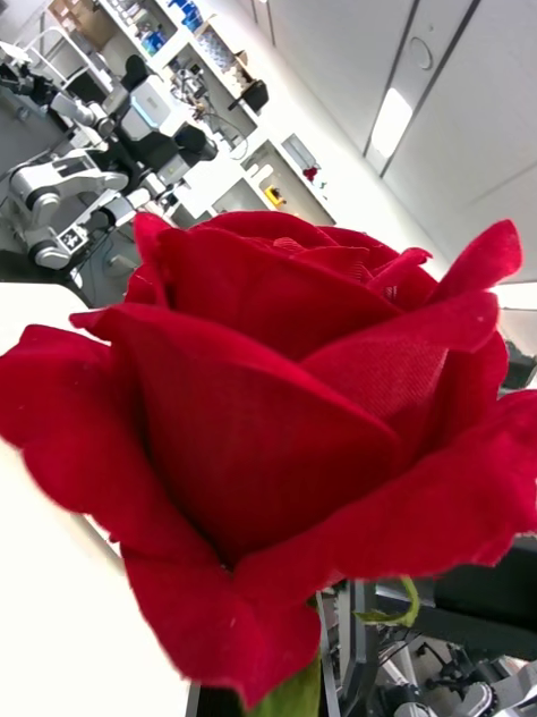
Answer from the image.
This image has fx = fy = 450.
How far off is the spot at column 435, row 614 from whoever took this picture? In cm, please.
Somewhere near 21.7 cm.
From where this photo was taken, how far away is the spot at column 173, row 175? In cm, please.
I'd estimate 197.2 cm.
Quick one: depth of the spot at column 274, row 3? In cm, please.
Looks like 451.4 cm.
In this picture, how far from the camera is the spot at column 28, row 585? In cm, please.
About 42.7 cm from the camera.
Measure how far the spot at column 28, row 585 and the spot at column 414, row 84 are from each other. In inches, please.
Close to 161.7 in.
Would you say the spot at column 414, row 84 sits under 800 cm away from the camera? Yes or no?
yes
